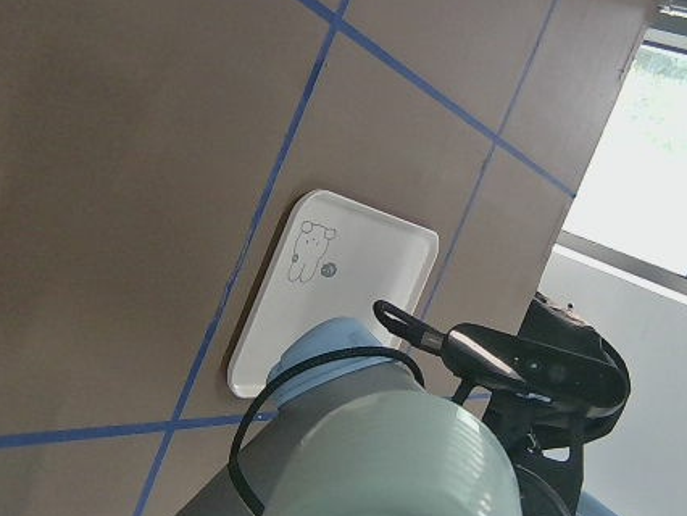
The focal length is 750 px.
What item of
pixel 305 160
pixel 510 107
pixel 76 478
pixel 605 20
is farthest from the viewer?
pixel 605 20

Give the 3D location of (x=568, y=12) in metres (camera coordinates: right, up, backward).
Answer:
(0.315, 0.345, -1.022)

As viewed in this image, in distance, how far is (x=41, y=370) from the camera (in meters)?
0.574

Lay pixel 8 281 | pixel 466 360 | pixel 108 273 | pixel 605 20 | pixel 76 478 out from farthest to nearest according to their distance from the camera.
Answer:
pixel 605 20
pixel 76 478
pixel 108 273
pixel 8 281
pixel 466 360

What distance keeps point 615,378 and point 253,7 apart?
0.407 metres

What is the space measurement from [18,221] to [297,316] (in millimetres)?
341

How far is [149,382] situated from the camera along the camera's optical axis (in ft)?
2.185

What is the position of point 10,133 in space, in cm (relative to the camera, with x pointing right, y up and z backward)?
(-20.7, 7.8, -48.4)

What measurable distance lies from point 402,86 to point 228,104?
0.240 m

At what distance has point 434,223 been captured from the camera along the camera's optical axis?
959 millimetres

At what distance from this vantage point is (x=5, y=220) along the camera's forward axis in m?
0.504

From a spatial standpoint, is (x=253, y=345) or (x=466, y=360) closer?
(x=466, y=360)

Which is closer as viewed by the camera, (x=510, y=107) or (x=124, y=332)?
(x=124, y=332)

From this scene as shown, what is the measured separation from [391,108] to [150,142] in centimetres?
30.0

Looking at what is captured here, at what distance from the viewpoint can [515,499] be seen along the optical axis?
173mm

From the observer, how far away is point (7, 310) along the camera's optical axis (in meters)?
0.532

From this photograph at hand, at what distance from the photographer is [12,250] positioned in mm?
517

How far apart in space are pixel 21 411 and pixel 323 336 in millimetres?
251

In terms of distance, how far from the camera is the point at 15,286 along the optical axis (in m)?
0.530

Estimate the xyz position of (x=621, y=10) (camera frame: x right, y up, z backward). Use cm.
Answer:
(44.8, 40.0, -116.9)

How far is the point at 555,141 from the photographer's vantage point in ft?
3.809

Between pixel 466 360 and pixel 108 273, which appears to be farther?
pixel 108 273

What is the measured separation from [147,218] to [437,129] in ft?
1.328
